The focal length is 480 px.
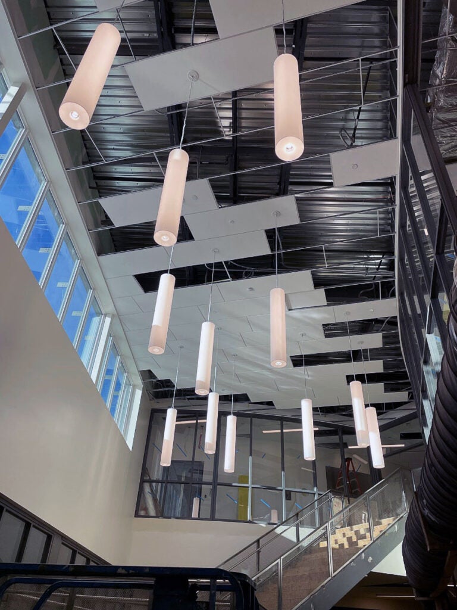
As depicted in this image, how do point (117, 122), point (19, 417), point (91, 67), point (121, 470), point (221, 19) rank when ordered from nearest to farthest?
point (91, 67)
point (221, 19)
point (19, 417)
point (117, 122)
point (121, 470)

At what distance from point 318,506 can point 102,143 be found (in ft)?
34.0

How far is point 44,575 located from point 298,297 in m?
9.42

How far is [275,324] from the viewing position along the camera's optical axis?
21.9ft

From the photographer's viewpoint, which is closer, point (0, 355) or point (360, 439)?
point (0, 355)

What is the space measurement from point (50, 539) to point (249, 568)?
4375 mm

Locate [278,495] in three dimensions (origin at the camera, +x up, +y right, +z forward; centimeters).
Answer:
(-591, 155, 1487)

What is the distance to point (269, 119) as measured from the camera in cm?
805

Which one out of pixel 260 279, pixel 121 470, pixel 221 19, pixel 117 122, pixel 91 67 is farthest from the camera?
pixel 121 470

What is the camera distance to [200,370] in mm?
7246

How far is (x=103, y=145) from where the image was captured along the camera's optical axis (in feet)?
28.3

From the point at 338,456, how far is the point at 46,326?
12070 mm

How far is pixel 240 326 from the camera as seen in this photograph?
11711 mm

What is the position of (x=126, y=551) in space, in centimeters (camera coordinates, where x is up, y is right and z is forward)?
(-690, -285, 1337)

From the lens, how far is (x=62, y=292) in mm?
8961

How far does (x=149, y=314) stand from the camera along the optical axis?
1130 cm

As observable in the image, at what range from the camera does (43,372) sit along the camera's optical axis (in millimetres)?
7379

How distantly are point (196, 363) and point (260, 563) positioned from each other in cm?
526

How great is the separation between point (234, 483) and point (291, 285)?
7.61m

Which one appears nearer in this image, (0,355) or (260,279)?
(0,355)

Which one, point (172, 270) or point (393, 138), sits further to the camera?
point (172, 270)

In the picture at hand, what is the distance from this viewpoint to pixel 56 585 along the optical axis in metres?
1.44

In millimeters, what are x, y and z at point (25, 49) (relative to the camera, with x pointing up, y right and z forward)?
(3482, -2760, 6512)
